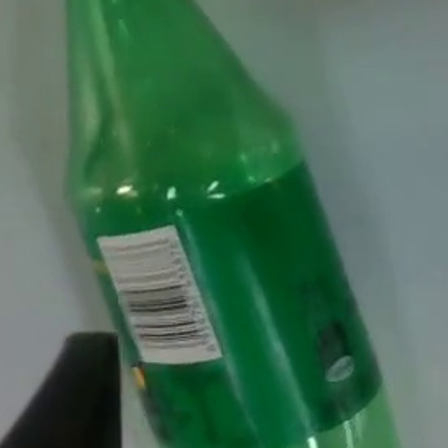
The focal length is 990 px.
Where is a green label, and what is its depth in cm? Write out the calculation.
Location: (249, 353)
Edge pixels: (199, 205), (281, 447)
Size in the image = √((281 − 199)² + (447 − 205)²) = 256 px
Real size ≈ 6.0 cm
Depth = focal length × real size / size in the image = 990 × 6.0 / 256 = 23.2 cm
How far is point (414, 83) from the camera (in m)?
0.298
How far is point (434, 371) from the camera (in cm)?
30.5
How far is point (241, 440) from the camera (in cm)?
23.3
